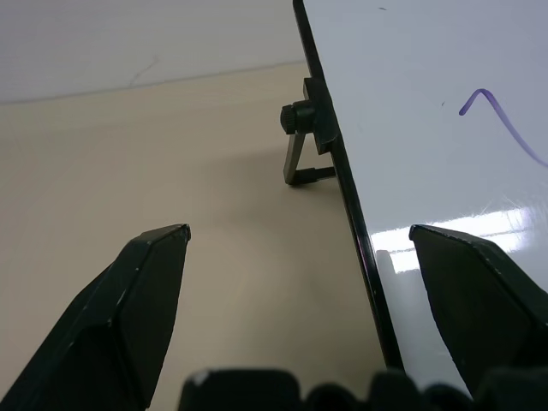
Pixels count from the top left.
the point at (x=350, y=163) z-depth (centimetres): 13.6
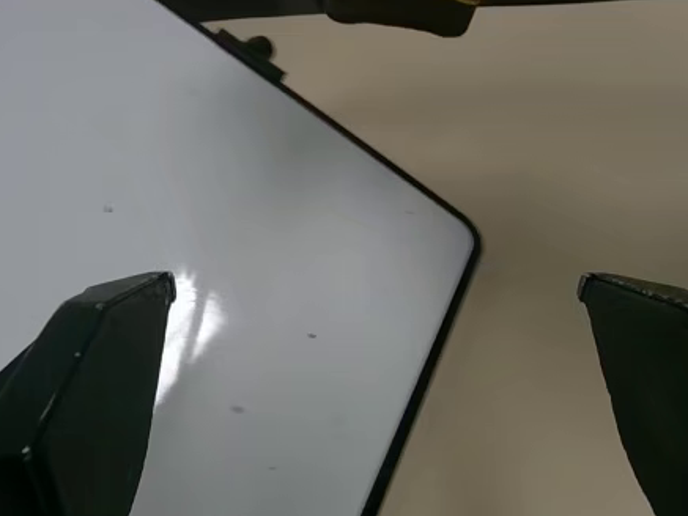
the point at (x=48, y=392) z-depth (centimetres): 6.2
